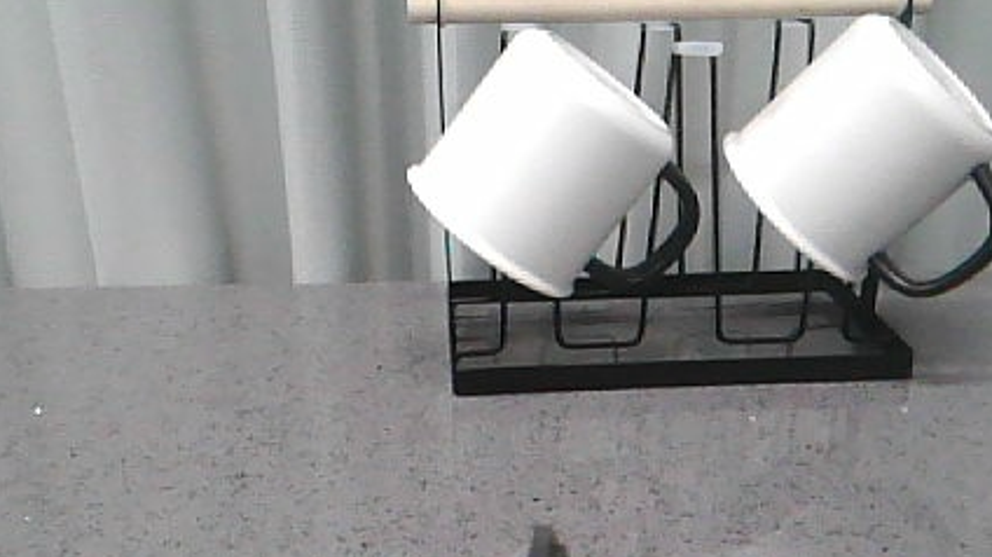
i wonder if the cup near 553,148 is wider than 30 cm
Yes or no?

no

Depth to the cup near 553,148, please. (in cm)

about 47.8 cm

